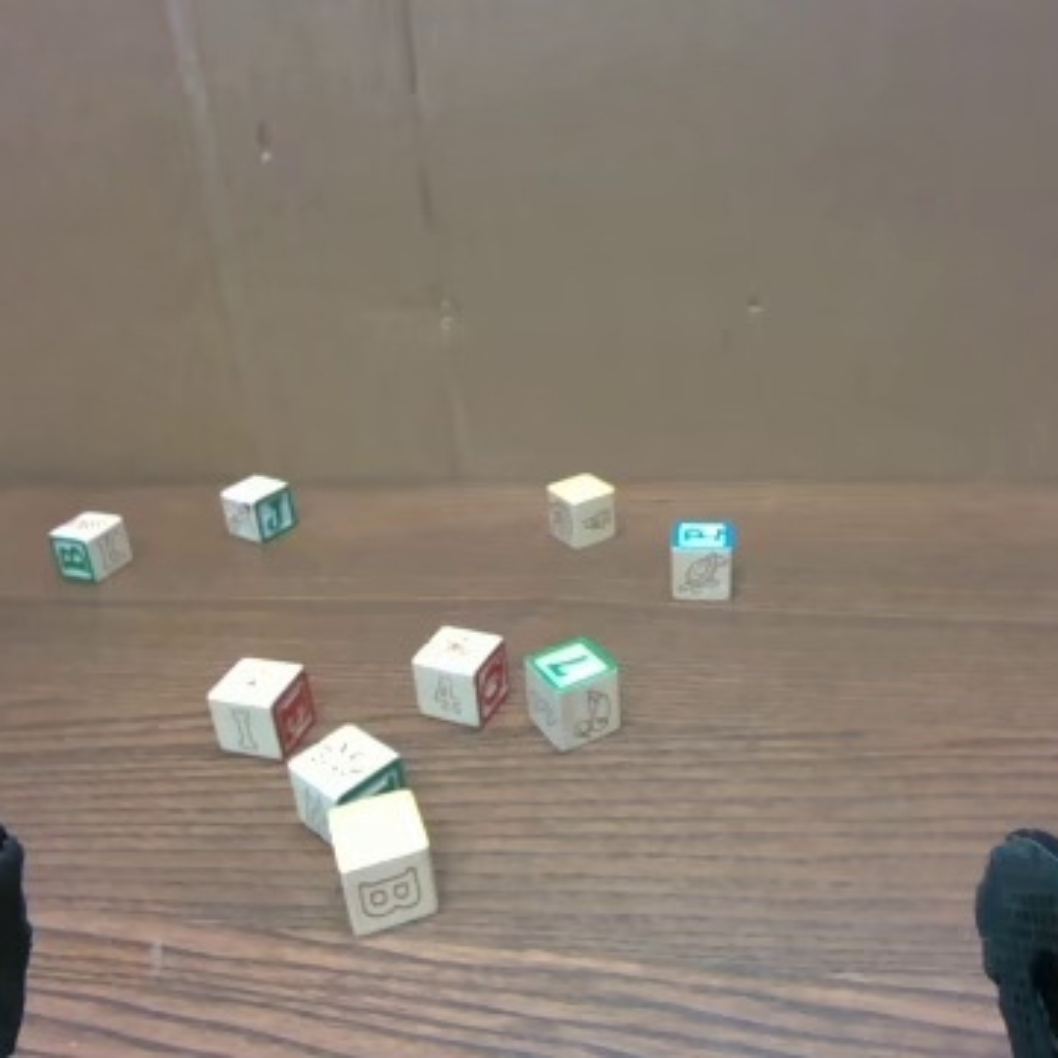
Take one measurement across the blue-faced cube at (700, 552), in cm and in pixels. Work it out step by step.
Physical span ≈ 4.0 cm
Opposite edges: (700, 521), (700, 601)
Apparent span = 601 - 521 = 80 px
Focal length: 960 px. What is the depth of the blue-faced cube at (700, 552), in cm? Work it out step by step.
Distance = focal length * physical span / apparent span = 960 * 4.0 / 80 = 48.0 cm
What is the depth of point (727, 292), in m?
0.568
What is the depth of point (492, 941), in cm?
30.9
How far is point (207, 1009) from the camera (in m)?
0.293
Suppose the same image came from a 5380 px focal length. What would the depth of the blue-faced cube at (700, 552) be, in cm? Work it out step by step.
Distance = focal length * physical span / apparent span = 5380 * 4.0 / 80 = 269.0 cm
